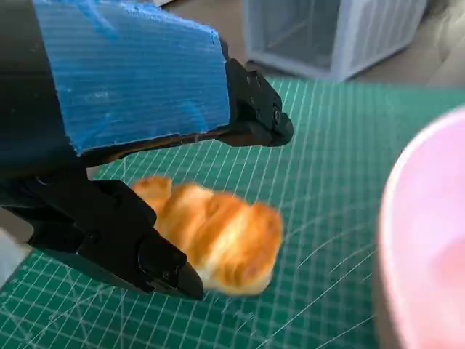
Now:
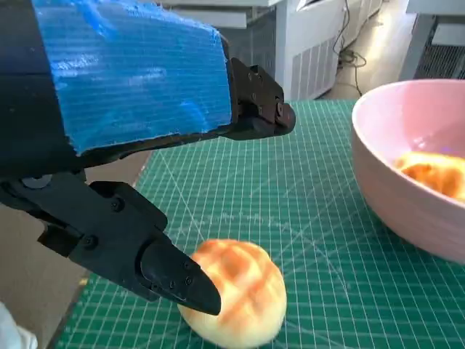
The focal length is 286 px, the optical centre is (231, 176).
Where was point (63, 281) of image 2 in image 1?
out of view
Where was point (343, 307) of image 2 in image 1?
out of view
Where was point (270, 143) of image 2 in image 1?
[278, 149]
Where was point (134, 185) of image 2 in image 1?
hidden
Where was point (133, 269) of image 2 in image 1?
on the gripper
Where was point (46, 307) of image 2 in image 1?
out of view
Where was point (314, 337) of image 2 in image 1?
out of view
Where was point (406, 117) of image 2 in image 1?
out of view
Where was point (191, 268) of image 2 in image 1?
on the gripper
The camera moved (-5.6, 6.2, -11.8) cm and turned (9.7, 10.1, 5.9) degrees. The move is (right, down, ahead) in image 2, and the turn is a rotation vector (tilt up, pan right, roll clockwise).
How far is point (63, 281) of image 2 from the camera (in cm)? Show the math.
Match in image 1: out of view, so can't triangulate
Depth by eye ≈ 24.1 cm
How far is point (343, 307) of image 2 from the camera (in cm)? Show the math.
Match in image 1: out of view, so can't triangulate
Depth by eye ≈ 21.0 cm
